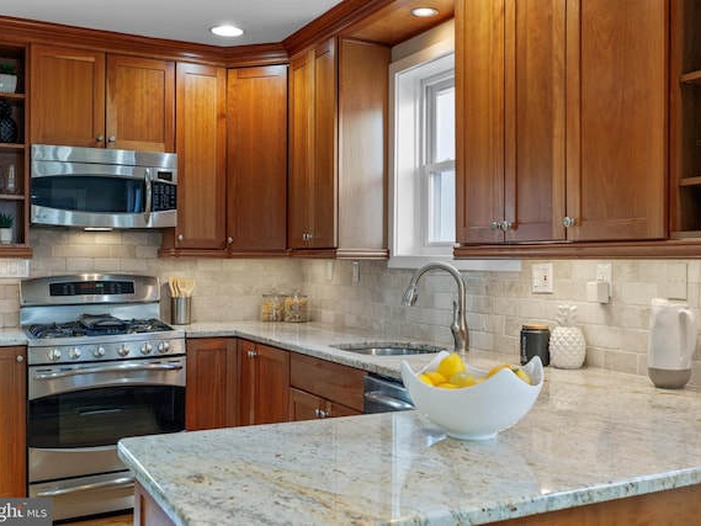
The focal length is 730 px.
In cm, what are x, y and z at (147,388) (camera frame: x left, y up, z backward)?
(106, -66, -382)

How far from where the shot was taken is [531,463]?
1.41 m

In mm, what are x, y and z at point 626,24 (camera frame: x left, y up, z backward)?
(-791, 685, -2075)

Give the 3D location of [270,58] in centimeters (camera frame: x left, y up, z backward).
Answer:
(47, 119, -425)

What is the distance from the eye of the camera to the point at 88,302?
4.20 metres

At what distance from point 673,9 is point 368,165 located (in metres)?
1.97

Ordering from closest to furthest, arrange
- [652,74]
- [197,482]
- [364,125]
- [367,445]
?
[197,482], [367,445], [652,74], [364,125]

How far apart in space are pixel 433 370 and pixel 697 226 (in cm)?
87

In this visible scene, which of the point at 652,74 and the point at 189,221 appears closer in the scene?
the point at 652,74

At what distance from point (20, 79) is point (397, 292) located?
2374mm

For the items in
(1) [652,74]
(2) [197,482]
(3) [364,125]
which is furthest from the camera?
(3) [364,125]

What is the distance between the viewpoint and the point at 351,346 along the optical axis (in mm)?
3436

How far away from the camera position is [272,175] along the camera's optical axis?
4284mm

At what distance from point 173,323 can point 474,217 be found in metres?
2.34

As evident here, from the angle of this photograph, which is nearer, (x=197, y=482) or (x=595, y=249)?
(x=197, y=482)

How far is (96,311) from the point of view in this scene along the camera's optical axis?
167 inches

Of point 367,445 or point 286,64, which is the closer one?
point 367,445

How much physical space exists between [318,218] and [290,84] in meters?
0.90

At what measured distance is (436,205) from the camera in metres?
3.68

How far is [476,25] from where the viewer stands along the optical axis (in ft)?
8.82

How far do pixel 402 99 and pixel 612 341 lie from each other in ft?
5.77

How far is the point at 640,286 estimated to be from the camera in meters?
2.45

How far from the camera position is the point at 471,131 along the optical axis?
2713mm
